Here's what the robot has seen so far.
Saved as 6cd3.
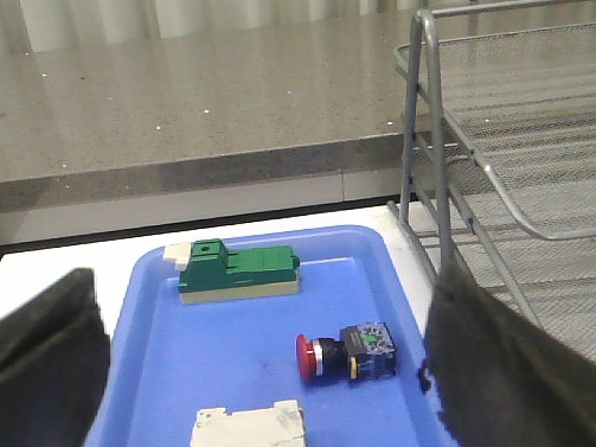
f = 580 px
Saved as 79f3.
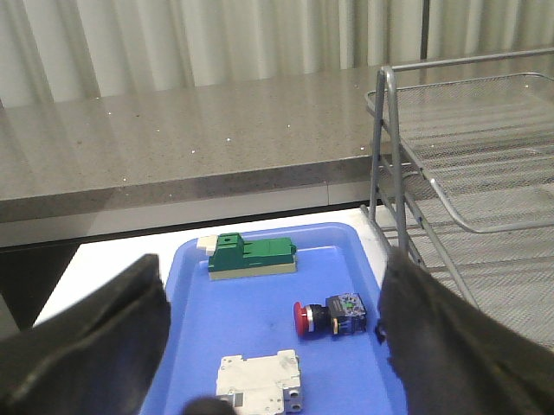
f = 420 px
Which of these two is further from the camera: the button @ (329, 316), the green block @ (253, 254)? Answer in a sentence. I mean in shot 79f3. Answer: The green block is deeper.
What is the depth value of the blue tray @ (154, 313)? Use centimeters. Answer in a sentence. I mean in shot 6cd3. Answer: I'd say 57.6 cm.
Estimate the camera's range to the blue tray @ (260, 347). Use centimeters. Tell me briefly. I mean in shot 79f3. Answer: Looks like 47.2 cm.
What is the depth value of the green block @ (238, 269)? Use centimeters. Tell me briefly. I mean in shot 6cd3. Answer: 57.4 cm or so.
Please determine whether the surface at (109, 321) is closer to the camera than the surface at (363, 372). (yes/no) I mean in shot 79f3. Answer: yes
